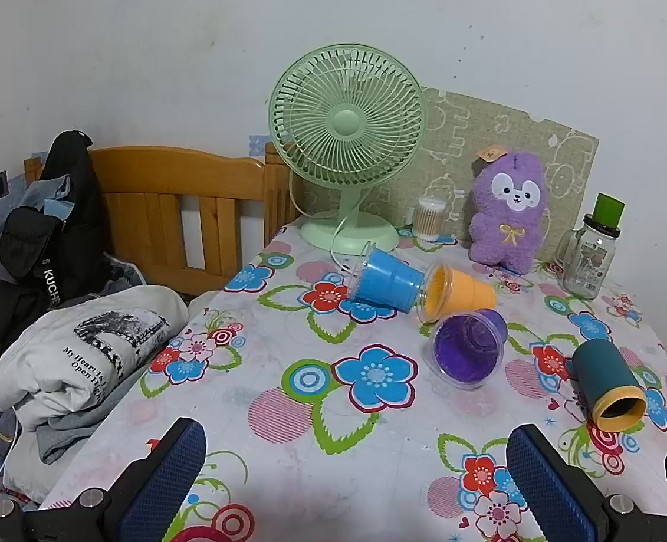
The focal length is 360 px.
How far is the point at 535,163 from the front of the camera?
0.580 meters

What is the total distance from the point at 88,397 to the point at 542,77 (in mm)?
892

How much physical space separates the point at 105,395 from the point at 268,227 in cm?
46.5

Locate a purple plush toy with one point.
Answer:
(506, 215)

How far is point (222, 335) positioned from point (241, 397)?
0.092 meters

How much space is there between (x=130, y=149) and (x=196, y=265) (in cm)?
34.9

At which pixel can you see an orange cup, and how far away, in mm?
(459,292), 402 mm

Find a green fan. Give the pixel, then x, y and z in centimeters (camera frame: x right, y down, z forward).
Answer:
(347,141), at (1.7, -17.6, 46.9)

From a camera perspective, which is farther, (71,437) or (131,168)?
(131,168)

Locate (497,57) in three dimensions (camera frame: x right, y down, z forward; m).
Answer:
(0.290, -0.406, 0.537)

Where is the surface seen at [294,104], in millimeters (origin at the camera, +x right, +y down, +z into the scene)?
(-56, -233, 467)

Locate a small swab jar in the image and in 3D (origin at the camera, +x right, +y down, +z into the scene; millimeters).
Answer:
(430,218), at (180, -101, 659)

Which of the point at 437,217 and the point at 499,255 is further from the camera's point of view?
the point at 437,217

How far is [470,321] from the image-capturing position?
0.340 meters

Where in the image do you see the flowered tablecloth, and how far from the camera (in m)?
[292,436], 0.276 m

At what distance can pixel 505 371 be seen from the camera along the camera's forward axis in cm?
36.2

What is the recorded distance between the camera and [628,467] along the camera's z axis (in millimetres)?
231

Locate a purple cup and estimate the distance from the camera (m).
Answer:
(467, 345), 0.367 m

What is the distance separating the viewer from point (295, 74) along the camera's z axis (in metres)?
0.448

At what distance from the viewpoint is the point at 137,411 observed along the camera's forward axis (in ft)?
0.907

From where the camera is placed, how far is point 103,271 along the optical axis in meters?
0.830

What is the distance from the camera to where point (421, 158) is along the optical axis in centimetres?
66.4

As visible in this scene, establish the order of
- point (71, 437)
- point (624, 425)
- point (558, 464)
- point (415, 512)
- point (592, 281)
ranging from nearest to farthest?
point (558, 464)
point (415, 512)
point (624, 425)
point (71, 437)
point (592, 281)
